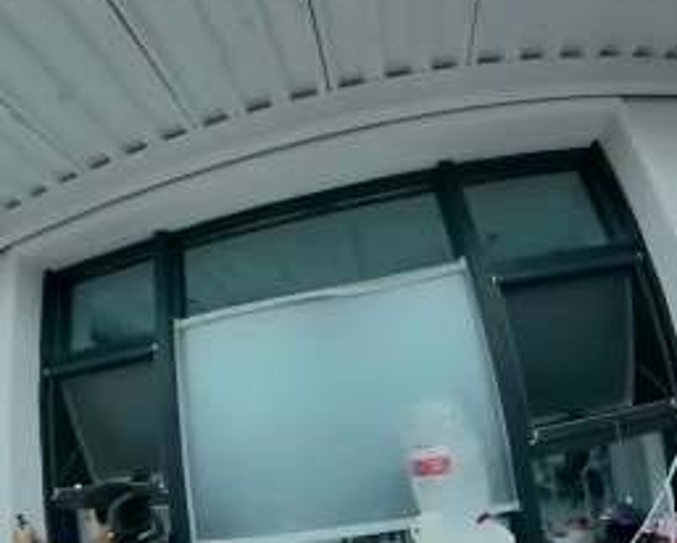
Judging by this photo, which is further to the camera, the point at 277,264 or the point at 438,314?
the point at 277,264

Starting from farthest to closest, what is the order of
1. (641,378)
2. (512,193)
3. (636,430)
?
(512,193)
(641,378)
(636,430)

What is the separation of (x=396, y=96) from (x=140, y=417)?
87.68 inches

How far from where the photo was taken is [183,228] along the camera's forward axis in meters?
2.30

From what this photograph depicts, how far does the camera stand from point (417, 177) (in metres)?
2.28

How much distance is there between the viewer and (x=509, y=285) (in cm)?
194.2

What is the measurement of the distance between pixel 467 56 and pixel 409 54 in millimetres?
304

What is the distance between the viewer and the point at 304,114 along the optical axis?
79.84 inches

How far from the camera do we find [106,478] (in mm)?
1960

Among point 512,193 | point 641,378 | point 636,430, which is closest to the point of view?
point 636,430

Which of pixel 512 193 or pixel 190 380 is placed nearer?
pixel 190 380

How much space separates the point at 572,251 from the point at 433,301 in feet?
2.50

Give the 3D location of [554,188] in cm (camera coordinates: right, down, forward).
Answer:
(126.7, -52.4, 230.2)

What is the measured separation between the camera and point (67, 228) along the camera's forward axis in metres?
2.08

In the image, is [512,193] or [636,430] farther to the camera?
[512,193]

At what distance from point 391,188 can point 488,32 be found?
0.93 metres

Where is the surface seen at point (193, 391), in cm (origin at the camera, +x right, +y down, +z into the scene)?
(-77.0, 62.0, 195.3)

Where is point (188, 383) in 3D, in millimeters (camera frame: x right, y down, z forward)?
(-806, 583, 1975)

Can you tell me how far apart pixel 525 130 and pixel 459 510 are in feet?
6.21

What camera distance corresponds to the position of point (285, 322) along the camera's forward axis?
205.5 centimetres

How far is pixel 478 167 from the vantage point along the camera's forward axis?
2.26 metres

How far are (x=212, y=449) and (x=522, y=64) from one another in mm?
2566

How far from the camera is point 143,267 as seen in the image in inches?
93.72
